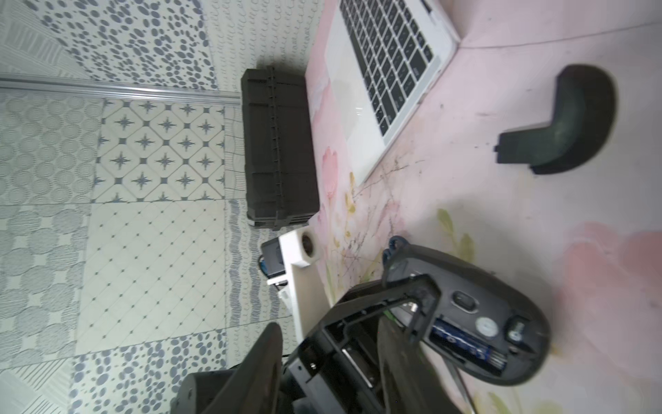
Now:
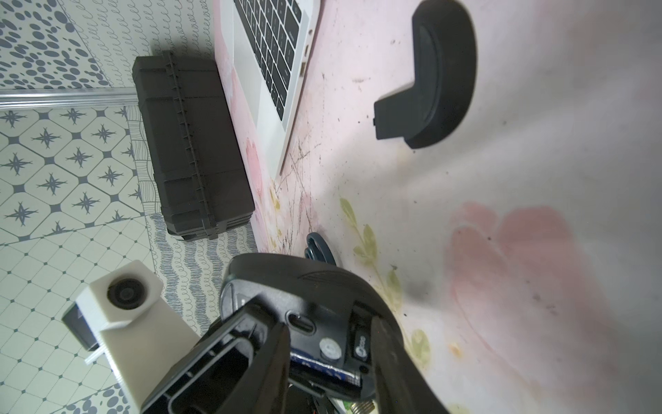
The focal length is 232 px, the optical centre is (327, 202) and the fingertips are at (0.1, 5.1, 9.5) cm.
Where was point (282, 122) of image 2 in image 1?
[384, 138]
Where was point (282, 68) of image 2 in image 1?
[397, 94]
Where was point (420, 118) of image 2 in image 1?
[552, 151]
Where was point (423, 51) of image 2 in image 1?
[565, 102]
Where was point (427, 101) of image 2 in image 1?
[562, 139]
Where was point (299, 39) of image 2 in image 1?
[425, 75]
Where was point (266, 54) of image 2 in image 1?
[378, 81]
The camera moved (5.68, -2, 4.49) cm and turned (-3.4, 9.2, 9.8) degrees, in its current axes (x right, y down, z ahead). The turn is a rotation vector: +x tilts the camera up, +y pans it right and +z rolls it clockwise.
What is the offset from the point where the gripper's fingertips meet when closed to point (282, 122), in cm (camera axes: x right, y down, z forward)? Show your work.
Match in image 1: (384, 138)
Lens distortion: small
Without the rotation = (384, 138) rotated by (3.4, -9.2, -9.8) degrees = (334, 119)
Disparity in x = 334 - 282 = 52 px
Pixels from centre = 334 - 327 = 7 px
Depth = (focal length * move right - pixels from centre * move ahead) / disparity = (232 * 5.68 - 7 * 4.49) / 52 = (1317.76 - 31.43) / 52 = 1286.33 / 52 = 24.7 cm
Right of the camera: about -4.8 cm
Down from the camera: about -7.9 cm
From the fingertips = (right, down, depth) - fingertips = (-4.8, -7.9, 24.7) - (0.1, 5.1, 9.5) = (-4.9, -13.0, 15.2) cm
Between the fingers? no
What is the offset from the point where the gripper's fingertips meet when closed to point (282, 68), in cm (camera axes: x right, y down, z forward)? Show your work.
Match in image 1: (397, 94)
Lens distortion: small
Without the rotation = (397, 94) rotated by (3.4, -9.2, -9.8) degrees = (339, 73)
Disparity in x = 339 - 282 = 57 px
Pixels from centre = 339 - 327 = 12 px
Depth = (focal length * move right - pixels from centre * move ahead) / disparity = (232 * 5.68 - 12 * 4.49) / 57 = (1317.76 - 53.88) / 57 = 1263.88 / 57 = 22.2 cm
Right of the camera: about -4.3 cm
Down from the camera: about -11.9 cm
From the fingertips = (right, down, depth) - fingertips = (-4.3, -11.9, 22.2) - (0.1, 5.1, 9.5) = (-4.4, -17.0, 12.7) cm
Between the fingers? no
